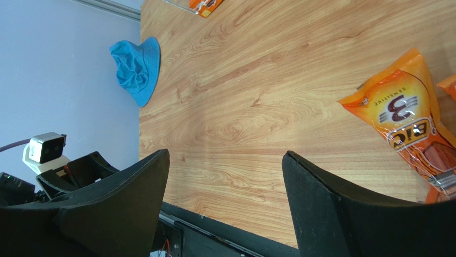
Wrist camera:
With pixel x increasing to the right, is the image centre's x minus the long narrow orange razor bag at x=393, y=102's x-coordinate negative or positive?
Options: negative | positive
negative
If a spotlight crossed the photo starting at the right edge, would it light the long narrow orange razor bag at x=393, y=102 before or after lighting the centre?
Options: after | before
before
